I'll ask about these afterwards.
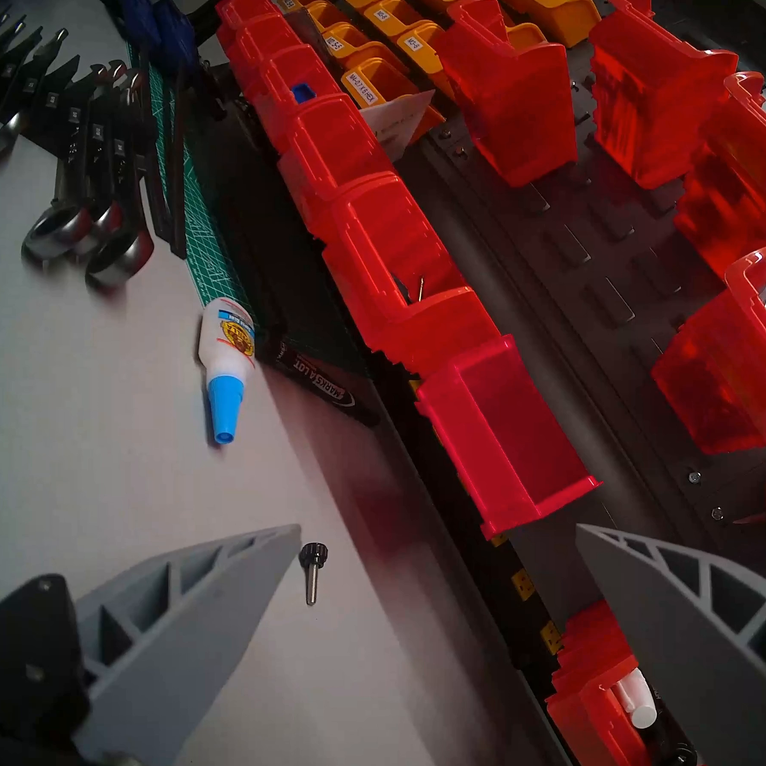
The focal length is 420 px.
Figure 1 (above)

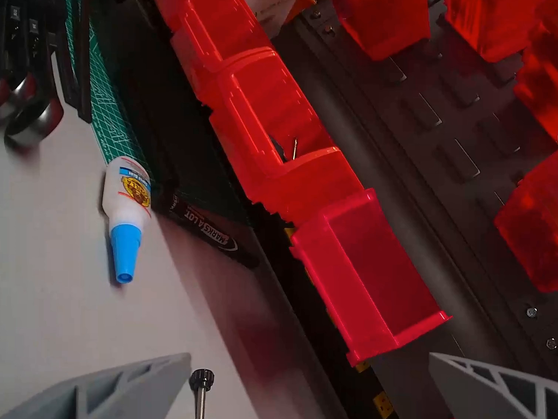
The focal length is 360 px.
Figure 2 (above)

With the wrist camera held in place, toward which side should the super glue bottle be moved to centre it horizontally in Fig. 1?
Right

